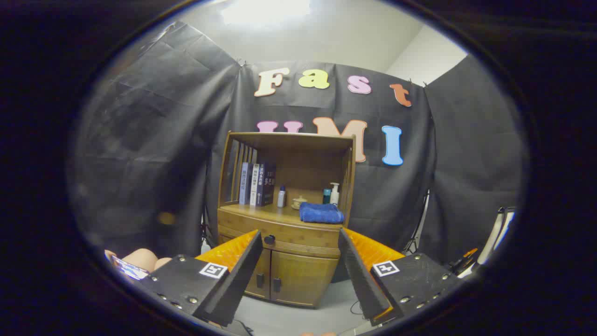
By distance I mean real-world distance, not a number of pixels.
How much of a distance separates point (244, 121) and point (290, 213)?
786 millimetres

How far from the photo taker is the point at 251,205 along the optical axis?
29.62 inches

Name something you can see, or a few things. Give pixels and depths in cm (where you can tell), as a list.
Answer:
- countertop (279,215): 63.3 cm
- spray bottle (281,196): 81.4 cm
- small jar (299,203)
- folded blue towel (321,213): 57.5 cm
- wooden cabinet (285,234): 53.1 cm
- pump bottle (335,193): 77.9 cm

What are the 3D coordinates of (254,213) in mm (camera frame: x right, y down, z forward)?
(-206, 192, 616)

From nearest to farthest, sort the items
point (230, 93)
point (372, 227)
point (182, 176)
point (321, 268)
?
1. point (321, 268)
2. point (182, 176)
3. point (372, 227)
4. point (230, 93)

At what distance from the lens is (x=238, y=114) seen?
0.963 meters

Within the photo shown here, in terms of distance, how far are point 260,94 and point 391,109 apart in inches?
39.18

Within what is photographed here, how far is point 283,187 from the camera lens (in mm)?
833

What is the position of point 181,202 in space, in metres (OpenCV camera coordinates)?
(-0.744, 0.202, 0.704)

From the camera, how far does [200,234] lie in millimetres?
783

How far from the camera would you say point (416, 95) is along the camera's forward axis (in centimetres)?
84.8

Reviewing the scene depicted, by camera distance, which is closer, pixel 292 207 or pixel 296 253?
pixel 296 253

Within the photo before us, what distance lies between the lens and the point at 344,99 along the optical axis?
93.4 centimetres

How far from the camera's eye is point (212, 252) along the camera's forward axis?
87mm

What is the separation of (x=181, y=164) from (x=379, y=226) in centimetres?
131.1

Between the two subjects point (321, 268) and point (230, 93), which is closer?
point (321, 268)

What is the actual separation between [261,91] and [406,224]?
1.583 meters

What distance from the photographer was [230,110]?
95.4cm
